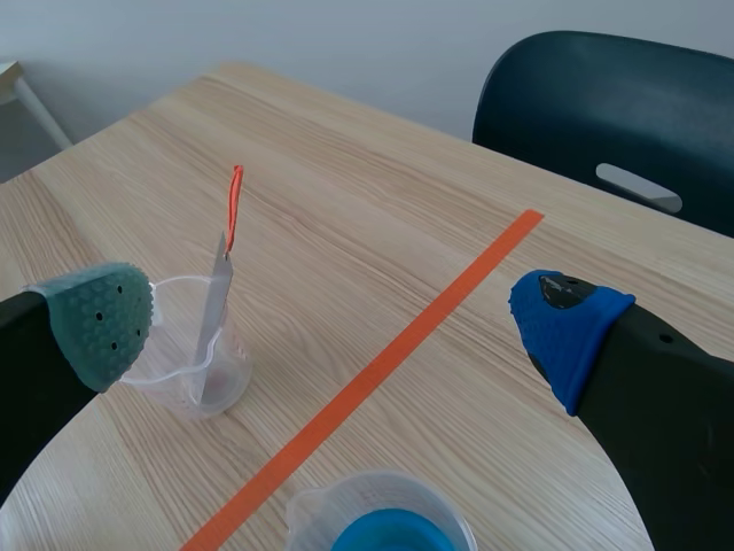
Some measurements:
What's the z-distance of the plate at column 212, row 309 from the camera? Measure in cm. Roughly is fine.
31
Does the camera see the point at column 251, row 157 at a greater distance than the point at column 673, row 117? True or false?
True
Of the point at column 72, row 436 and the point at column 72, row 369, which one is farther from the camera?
point at column 72, row 436
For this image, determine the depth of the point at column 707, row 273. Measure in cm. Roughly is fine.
38
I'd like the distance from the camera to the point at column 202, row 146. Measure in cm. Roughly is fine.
65
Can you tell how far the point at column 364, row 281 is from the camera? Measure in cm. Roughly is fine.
44
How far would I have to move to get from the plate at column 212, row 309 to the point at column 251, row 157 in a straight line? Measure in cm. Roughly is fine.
36
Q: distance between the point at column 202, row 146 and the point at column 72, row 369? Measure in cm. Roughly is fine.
63
